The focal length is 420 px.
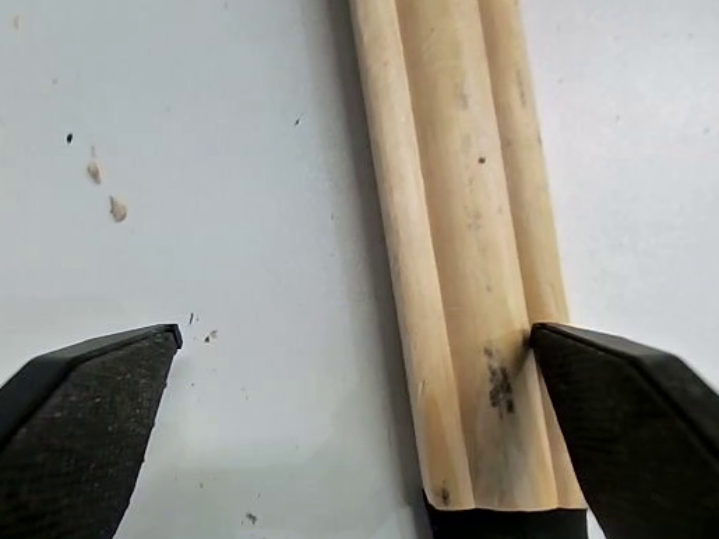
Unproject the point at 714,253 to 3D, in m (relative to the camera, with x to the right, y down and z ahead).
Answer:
(0.098, -0.004, 0.121)

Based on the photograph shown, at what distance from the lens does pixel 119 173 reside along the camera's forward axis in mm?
113

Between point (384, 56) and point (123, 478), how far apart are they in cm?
10.8

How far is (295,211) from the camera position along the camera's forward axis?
0.114 m

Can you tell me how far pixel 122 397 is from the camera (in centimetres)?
7.5

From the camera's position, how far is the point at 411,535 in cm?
10.5

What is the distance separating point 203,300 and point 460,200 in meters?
0.070

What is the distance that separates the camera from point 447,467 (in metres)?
0.095

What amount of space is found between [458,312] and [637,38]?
0.313 feet

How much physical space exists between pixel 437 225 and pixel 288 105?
2.07 inches

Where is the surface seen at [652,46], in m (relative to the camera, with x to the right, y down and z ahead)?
(0.082, -0.062, 0.127)

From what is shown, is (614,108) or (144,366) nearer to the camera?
(144,366)

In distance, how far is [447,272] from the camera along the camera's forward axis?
4.00 inches

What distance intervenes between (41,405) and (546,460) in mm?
97

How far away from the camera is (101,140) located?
11.4 cm

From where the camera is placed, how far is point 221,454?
0.344 ft

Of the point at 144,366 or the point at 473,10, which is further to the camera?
the point at 473,10

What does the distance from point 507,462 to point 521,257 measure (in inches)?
1.90

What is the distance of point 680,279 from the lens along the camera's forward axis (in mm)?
120

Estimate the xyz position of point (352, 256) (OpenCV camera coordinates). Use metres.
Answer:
(-0.002, -0.003, 0.114)
